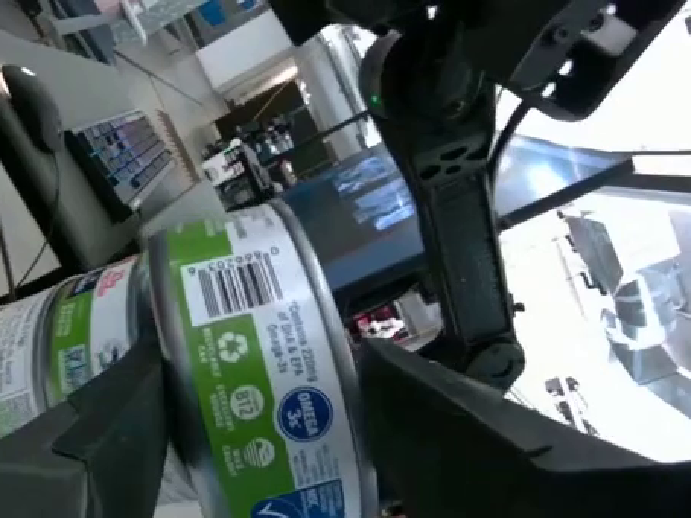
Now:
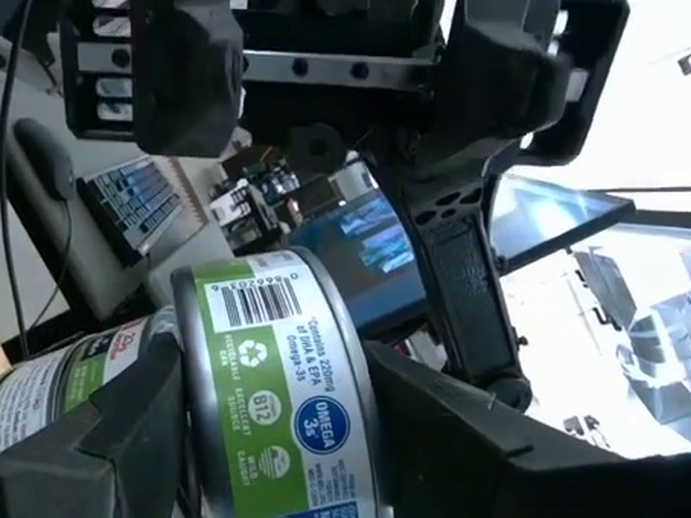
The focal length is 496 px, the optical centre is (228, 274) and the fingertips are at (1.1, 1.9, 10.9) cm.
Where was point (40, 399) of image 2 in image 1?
[25, 337]
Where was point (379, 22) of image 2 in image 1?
out of view
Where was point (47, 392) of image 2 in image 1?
[33, 329]
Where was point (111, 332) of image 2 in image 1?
[99, 270]
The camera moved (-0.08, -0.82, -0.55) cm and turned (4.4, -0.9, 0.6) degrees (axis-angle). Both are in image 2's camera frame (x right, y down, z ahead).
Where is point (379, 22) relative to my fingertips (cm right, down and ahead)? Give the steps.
Match in image 1: out of view, so can't triangulate
Estimated depth ≈ 17.7 cm
Right of the camera ≈ 5.5 cm
Down from the camera ≈ -9.1 cm
Offset = (right, down, depth) - fingertips = (5.5, -9.1, 17.7) - (1.1, 1.9, 10.9) = (4.4, -11.0, 6.8) cm
Between the fingers? no
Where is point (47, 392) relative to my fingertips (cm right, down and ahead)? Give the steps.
Match in image 1: (33, 329)
Lens distortion: small
With the camera's turn undone = (33, 329) rotated by (-4.4, 0.9, -0.6) degrees = (41, 370)
Disparity in y = 370 - 392 = -22 px
Pixels from centre = 370 - 274 = 96 px
Depth = (focal length × move down - pixels from centre × move ahead) / disparity = (496 × (-0.82) - 96 × (-0.55)) / (-22) = (-406.72 - (-52.8)) / (-22) = -353.92 / (-22) = 16.1 cm
Right of the camera = (x - centre x) × depth / focal length = (47 - 228) × 16.1 / 496 = -5.9 cm
Down from the camera = (y - centre y) × depth / focal length = (392 - 274) × 16.1 / 496 = 3.8 cm
Offset = (right, down, depth) - fingertips = (-5.9, 3.8, 16.1) - (1.1, 1.9, 10.9) = (-7.0, 1.9, 5.2) cm
Between the fingers? no
